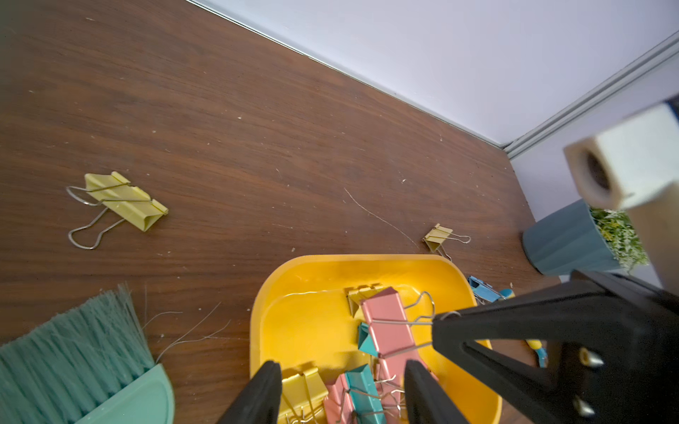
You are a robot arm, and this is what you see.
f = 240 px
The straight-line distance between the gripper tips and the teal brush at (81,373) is 19 cm.
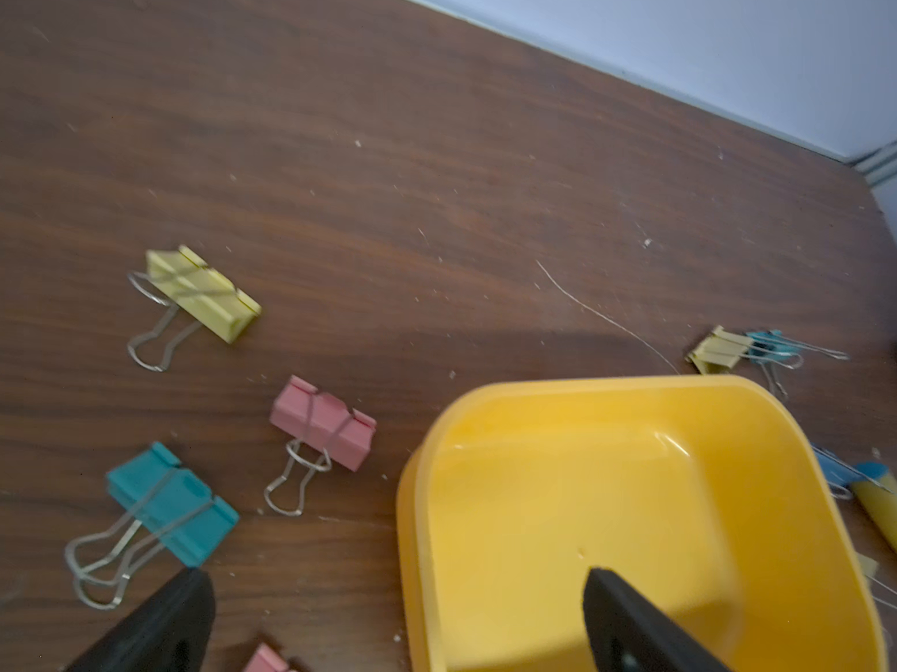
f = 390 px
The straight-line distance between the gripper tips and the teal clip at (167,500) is 12 cm.
